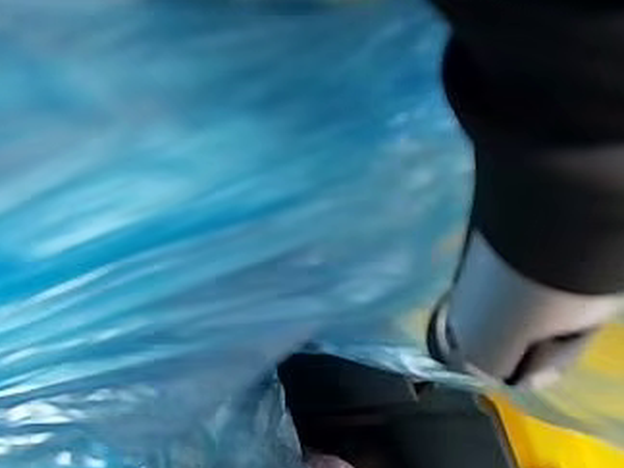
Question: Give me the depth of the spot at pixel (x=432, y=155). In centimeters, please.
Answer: around 11.7 cm

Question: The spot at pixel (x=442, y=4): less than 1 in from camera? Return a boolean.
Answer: false

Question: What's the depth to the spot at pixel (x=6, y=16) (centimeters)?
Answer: around 11.2 cm

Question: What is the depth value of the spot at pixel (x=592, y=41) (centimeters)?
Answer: around 5.2 cm

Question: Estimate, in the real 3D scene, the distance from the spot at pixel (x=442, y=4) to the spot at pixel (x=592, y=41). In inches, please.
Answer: around 0.7 in

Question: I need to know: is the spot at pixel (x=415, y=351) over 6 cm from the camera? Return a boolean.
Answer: true

